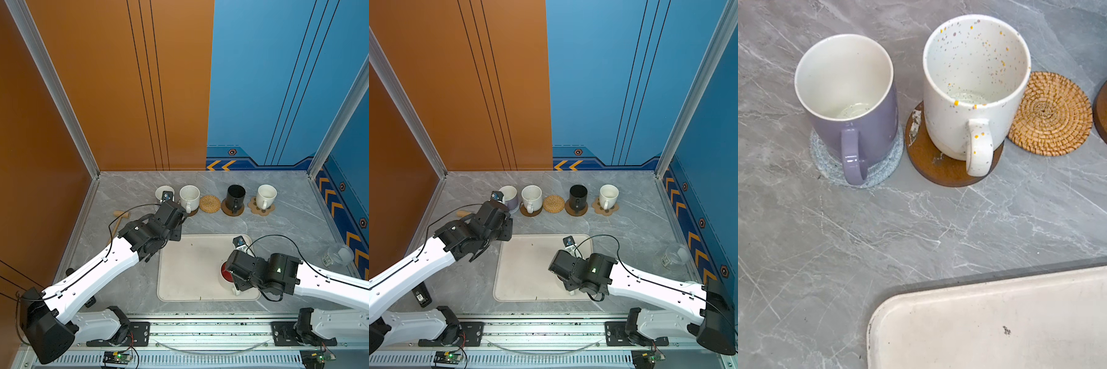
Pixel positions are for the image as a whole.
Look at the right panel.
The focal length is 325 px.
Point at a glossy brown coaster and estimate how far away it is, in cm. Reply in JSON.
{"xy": [937, 167], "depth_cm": 34.6}
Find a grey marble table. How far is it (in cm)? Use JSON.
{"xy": [1027, 225], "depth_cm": 33.6}
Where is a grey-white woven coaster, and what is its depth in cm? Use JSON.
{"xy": [882, 171], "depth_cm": 35.0}
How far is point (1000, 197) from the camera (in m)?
0.346
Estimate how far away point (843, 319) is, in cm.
31.0
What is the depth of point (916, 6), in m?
0.432
